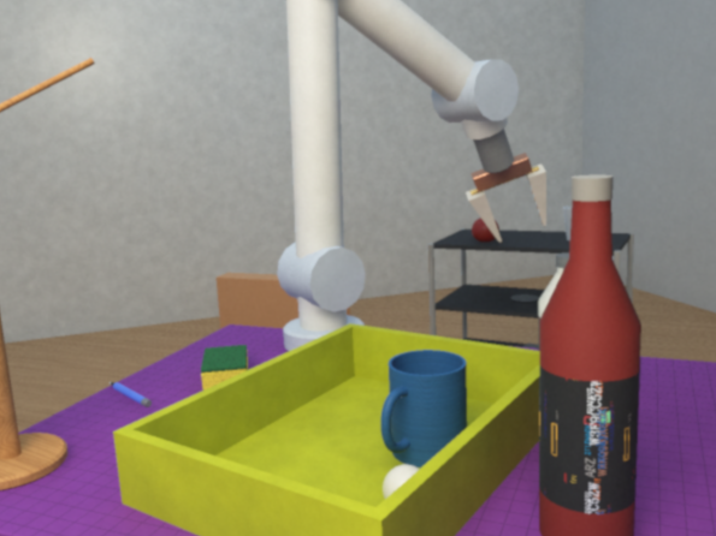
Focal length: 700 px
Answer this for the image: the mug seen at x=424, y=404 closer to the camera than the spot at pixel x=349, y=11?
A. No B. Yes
B
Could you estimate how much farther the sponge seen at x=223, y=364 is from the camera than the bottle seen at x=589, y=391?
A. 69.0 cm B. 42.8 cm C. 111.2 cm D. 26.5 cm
B
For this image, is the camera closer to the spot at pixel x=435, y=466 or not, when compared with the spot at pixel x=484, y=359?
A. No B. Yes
B
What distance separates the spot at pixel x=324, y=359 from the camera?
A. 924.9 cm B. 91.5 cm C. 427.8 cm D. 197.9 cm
B
